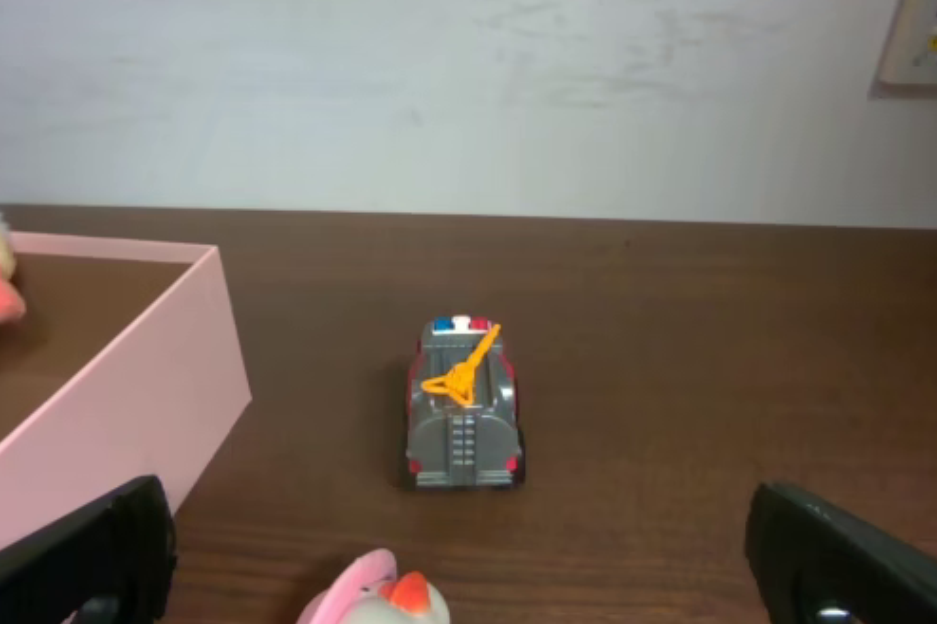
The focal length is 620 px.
Would moving the gripper 3 centimeters in its pointing direction leave it still before the pink-and-white duck toy at (368, 600)? True or false?
Answer:
true
Horizontal and vertical move so the jaws point at the pink-and-white duck toy at (368, 600)? A rough figure will do. Reply in plain English.
Answer:
4 centimeters to the left and 12 centimeters down, then it's aligned.
